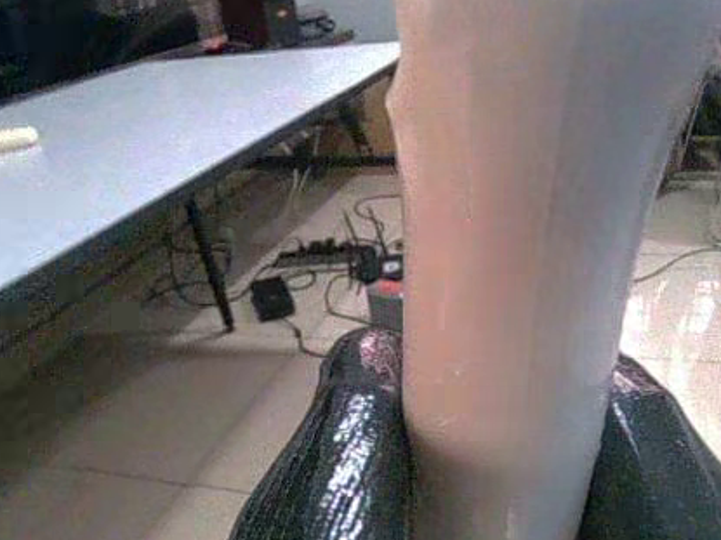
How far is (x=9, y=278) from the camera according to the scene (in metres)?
0.53

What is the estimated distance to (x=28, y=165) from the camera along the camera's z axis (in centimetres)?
83.9

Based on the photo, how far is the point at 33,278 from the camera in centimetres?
54.6

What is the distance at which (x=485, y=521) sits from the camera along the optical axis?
69 millimetres

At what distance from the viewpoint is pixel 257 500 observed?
0.07 meters

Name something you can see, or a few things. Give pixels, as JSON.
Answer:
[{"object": "pale broom handle", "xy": [539, 233]}]

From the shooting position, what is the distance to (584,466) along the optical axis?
0.07 metres

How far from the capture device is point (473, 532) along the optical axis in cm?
7.1
